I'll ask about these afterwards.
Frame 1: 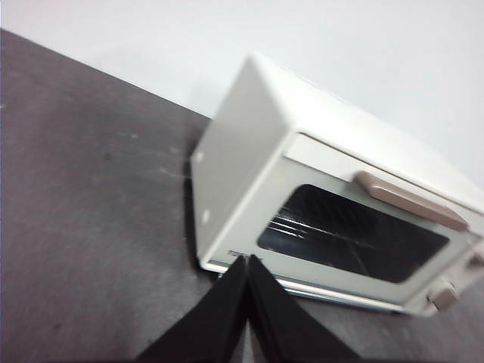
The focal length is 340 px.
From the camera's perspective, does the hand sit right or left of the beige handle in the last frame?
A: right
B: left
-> B: left
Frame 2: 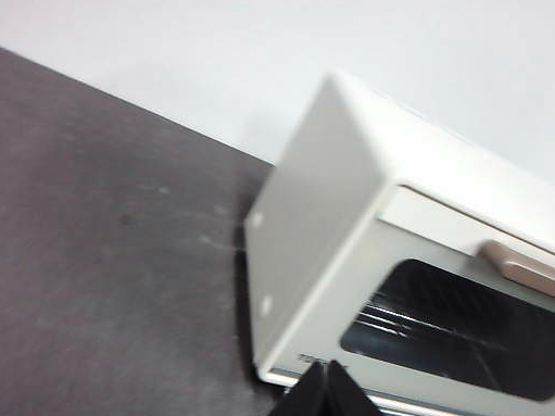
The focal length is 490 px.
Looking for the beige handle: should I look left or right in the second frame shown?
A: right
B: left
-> A: right
